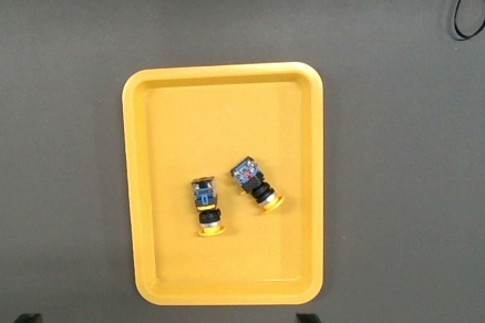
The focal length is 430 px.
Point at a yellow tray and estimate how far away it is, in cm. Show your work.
Pixel: (194, 121)
Edges: (222, 67), (225, 304)
Apparent span = √((225 - 222)² + (304 - 67)²) = 237 px
Physical span ≈ 33.5 cm
Distance from the camera = focal length × physical span / apparent span = 430 × 33.5 / 237 = 60.8 cm
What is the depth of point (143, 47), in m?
0.597
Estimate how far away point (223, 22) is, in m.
0.581
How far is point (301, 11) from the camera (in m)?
0.569
